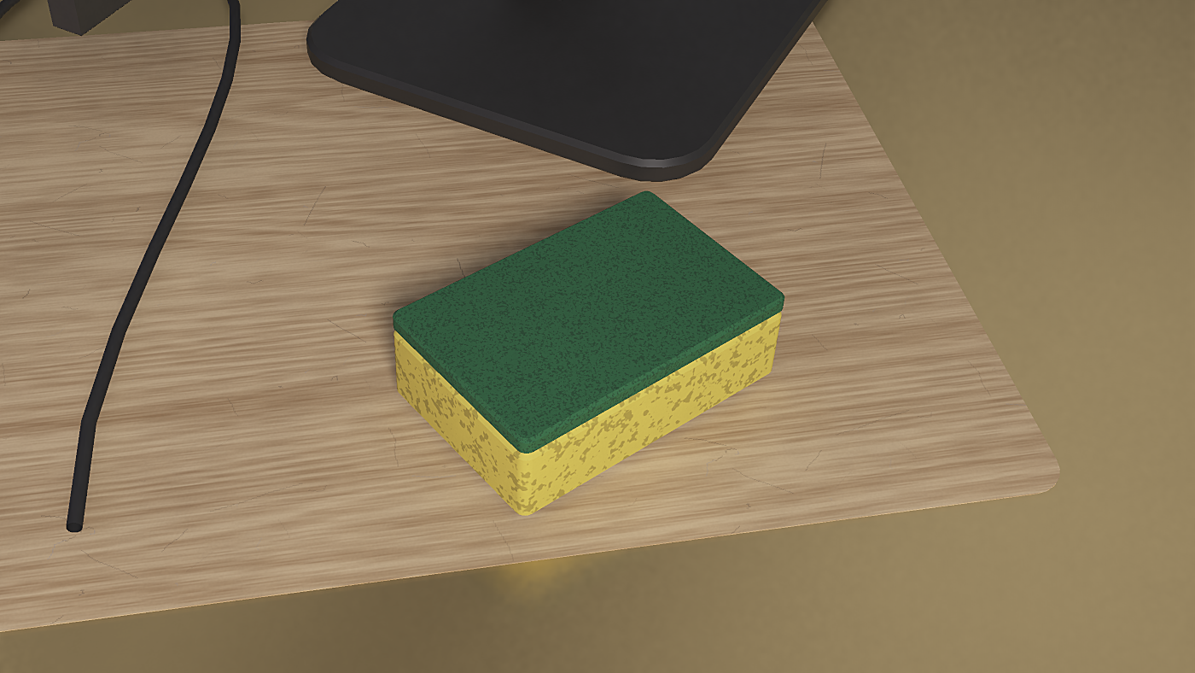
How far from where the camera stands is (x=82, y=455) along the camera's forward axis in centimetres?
43.6

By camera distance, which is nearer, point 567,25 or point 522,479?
point 522,479

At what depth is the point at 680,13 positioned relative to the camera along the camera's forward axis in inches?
24.13

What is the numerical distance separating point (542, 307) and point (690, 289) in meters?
0.046

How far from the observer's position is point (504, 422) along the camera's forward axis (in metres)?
0.415

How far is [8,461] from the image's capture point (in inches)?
17.29

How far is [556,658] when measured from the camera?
0.400 metres

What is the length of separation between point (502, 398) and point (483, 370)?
1.2 cm

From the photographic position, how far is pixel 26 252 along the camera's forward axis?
19.87 inches

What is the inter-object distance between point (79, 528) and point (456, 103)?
21.7 cm

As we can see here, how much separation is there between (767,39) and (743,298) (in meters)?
0.182

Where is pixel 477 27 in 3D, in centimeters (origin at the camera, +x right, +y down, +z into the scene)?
(-4.7, -12.1, 59.8)

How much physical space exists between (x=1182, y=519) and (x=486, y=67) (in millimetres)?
296

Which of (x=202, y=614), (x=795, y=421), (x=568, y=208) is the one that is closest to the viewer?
(x=202, y=614)

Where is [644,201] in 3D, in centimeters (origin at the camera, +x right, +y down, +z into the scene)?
(1.5, -4.3, 48.7)

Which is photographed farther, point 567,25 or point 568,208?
point 567,25

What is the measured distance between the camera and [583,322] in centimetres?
44.5

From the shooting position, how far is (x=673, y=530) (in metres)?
0.433

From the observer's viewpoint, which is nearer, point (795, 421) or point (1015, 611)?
point (1015, 611)

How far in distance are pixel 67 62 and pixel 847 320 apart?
0.314 m

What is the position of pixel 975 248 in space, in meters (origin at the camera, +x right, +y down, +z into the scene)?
(0.132, -0.031, 0.531)

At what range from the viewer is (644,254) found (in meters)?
0.468

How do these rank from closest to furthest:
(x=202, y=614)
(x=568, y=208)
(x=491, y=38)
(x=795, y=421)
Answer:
(x=202, y=614), (x=795, y=421), (x=568, y=208), (x=491, y=38)
